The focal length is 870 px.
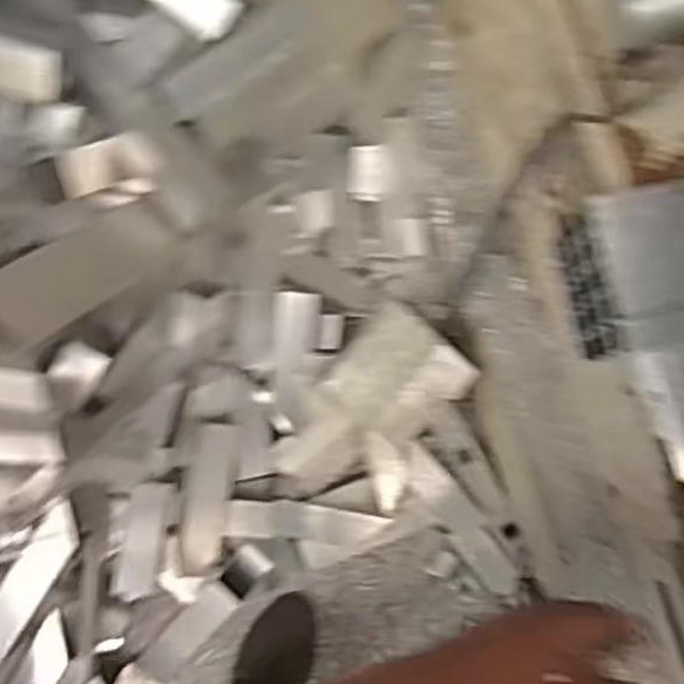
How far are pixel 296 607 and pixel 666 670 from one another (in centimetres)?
50.2

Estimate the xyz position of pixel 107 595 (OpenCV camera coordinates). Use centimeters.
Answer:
(-30.1, 32.5, 110.0)

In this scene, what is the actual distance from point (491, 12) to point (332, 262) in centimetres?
37.7

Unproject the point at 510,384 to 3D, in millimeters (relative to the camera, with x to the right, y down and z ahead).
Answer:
(228, 57, 1170)

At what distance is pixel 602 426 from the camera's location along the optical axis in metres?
1.105

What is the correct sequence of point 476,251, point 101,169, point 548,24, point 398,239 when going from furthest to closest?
point 398,239 → point 476,251 → point 101,169 → point 548,24

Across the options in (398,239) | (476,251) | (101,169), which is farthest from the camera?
(398,239)

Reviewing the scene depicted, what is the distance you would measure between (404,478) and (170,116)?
1.921 feet

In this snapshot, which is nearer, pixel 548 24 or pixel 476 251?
pixel 548 24

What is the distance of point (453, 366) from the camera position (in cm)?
114.3

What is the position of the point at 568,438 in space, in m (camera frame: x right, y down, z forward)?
(0.297, 0.126, 1.139)

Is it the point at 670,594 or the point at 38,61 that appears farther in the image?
the point at 670,594

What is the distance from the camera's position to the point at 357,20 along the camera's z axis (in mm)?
1151

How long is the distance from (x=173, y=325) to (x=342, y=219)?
269mm

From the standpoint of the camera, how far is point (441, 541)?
1262 mm

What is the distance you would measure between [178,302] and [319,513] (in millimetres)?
368

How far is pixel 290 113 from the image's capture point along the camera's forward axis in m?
1.085

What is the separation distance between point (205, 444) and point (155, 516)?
117mm

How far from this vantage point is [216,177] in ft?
3.433

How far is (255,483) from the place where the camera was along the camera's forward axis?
1.197 m

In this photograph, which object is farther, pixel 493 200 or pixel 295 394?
pixel 295 394

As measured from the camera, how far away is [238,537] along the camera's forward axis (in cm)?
118.5

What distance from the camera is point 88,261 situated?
0.985m
